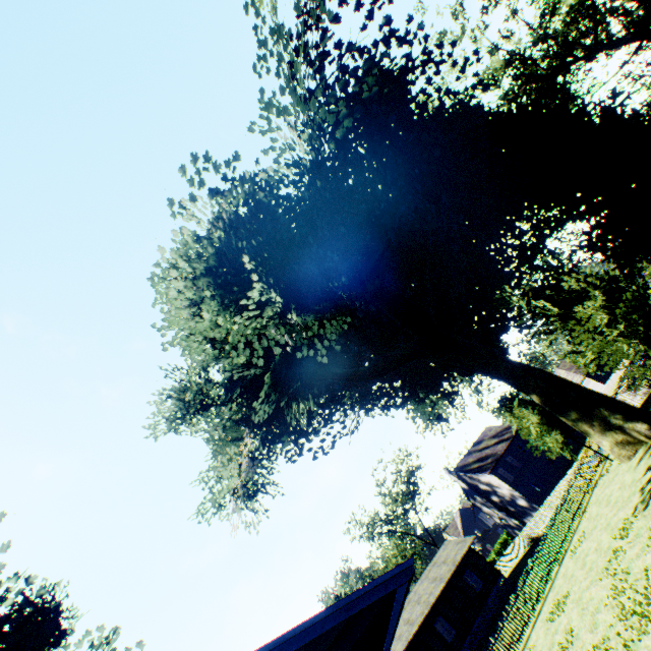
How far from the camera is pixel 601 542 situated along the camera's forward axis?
15.0 m

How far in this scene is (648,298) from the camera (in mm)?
10070

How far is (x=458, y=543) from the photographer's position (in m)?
35.0

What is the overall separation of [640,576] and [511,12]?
124 feet

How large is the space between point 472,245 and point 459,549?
30.7 meters

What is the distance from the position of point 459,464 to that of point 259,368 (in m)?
43.7

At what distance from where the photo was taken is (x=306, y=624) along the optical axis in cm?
450

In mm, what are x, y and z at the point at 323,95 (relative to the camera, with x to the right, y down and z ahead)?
(-87, -13117, 18531)

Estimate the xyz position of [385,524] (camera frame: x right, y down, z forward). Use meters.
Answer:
(9.68, 32.34, 52.94)

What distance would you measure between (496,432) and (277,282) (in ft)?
161

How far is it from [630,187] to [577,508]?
2165cm

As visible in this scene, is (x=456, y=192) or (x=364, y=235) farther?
(x=364, y=235)

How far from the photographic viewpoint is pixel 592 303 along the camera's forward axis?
34.3 feet

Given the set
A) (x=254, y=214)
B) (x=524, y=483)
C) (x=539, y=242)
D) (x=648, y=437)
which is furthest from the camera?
(x=524, y=483)

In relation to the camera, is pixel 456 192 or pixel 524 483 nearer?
pixel 456 192

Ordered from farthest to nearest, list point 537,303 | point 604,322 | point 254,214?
point 254,214 > point 537,303 > point 604,322

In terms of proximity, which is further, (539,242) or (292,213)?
(539,242)

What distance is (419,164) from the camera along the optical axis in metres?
18.8

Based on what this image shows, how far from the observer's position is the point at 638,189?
63.6ft

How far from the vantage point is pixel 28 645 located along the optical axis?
10.8 m

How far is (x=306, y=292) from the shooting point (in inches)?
673

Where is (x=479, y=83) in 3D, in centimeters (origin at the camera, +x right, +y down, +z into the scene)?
(703, -1102, 1485)

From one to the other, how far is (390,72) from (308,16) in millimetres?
4174
